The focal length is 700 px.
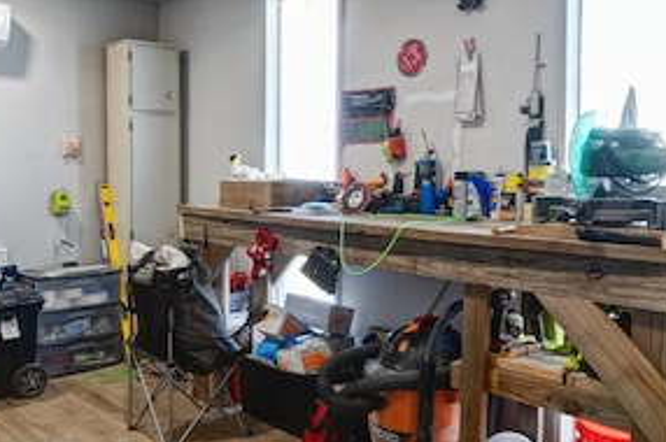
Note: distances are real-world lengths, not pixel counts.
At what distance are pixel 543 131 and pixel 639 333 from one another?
118 centimetres

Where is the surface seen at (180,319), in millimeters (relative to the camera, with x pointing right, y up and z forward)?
(-713, -456, 3203)

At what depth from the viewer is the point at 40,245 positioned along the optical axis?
482 centimetres

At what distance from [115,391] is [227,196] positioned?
4.56 feet

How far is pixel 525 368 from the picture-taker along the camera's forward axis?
2.48 meters

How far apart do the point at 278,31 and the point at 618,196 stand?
9.16 feet

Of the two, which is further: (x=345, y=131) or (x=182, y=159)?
(x=182, y=159)

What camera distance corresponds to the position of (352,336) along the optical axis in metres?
3.85

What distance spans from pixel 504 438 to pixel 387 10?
86.8 inches

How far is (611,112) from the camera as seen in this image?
3.01 m

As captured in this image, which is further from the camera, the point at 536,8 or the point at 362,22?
the point at 362,22

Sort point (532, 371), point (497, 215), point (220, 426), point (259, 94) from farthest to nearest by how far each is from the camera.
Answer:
point (259, 94)
point (220, 426)
point (497, 215)
point (532, 371)

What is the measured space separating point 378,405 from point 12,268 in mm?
2559

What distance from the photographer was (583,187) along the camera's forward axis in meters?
2.40

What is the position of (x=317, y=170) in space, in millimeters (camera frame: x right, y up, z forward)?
(-101, 311, 4258)

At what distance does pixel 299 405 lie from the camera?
137 inches

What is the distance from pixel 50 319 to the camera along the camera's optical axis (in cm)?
435

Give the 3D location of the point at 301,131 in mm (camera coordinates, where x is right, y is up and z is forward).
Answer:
(-206, 569, 4372)

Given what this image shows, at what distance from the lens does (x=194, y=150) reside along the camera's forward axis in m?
5.13

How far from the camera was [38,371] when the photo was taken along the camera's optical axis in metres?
3.98

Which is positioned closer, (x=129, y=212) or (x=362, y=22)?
(x=362, y=22)

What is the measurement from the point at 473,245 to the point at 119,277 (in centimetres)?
295

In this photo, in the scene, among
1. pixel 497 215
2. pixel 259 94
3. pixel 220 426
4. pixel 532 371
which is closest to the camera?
pixel 532 371
